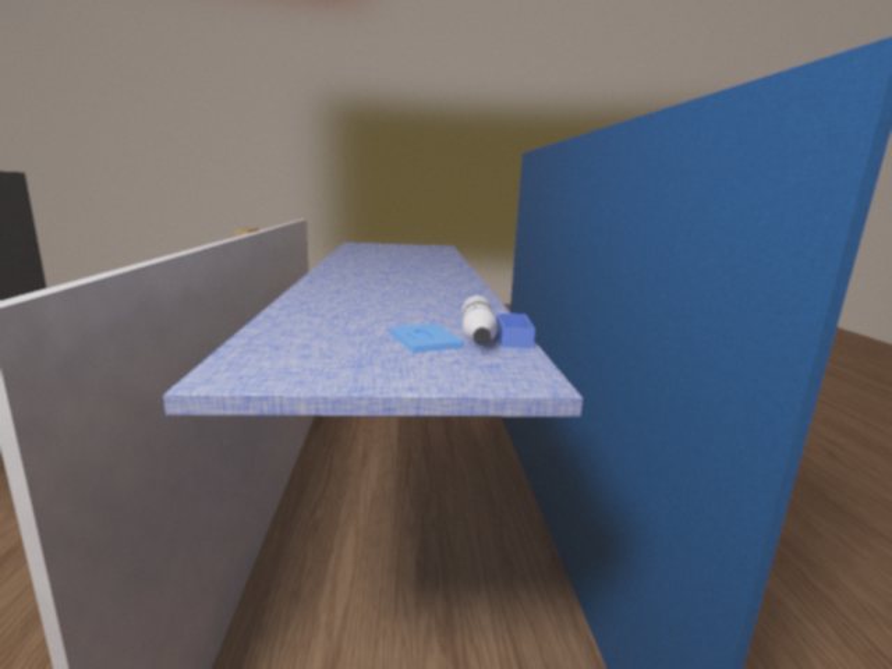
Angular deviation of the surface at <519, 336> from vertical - 1 degree
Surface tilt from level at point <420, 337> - 4 degrees
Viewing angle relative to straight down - 74 degrees
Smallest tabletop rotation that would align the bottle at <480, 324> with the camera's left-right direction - 89 degrees
